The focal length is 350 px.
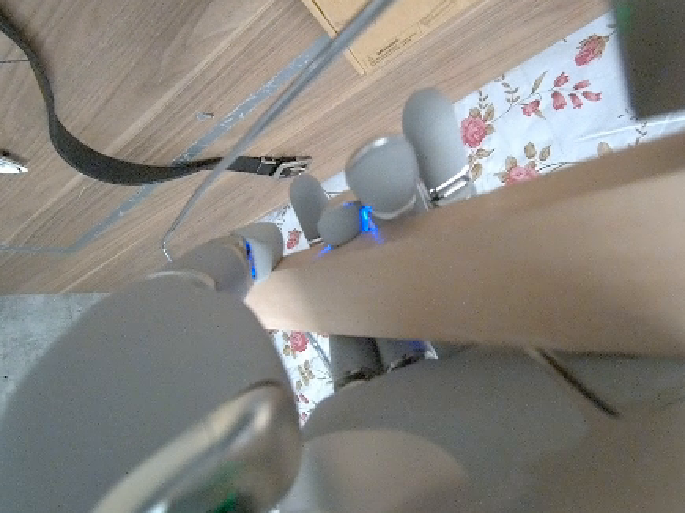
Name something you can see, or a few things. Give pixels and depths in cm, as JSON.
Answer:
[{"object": "wooden stand", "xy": [566, 252], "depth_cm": 5.9}]

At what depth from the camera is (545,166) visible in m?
0.52

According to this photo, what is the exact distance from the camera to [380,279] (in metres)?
0.09

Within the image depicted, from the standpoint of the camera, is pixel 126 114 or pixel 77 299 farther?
pixel 77 299

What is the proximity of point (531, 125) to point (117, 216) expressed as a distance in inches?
26.77

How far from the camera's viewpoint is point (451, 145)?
0.11 metres

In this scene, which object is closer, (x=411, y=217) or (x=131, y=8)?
(x=411, y=217)

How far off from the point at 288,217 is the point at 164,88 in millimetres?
393

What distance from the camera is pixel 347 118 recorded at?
1.802ft

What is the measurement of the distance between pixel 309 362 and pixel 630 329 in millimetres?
725

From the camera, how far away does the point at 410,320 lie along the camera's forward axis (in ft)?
0.31

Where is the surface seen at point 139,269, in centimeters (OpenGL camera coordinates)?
(-46.6, -3.1, -85.4)

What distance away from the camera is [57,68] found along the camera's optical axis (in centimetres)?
35.0

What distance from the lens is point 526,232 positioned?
0.202 feet

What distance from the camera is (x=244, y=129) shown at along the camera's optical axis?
0.51 metres

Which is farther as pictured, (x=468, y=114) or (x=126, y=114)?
(x=468, y=114)

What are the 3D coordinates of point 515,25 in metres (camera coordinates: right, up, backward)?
(0.234, 0.284, -0.468)

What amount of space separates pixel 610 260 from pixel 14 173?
59.9cm
